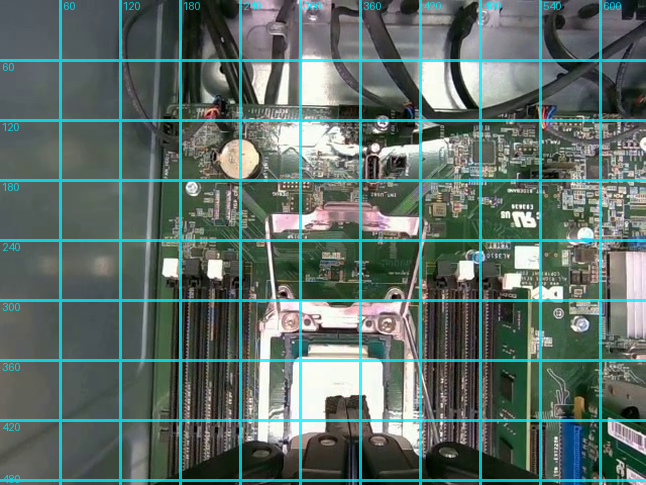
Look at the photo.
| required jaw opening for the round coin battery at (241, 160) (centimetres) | 2.0 |
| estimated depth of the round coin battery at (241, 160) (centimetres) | 19.6 |
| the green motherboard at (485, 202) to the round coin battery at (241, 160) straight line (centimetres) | 12.4 |
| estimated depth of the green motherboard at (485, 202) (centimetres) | 20.2 |
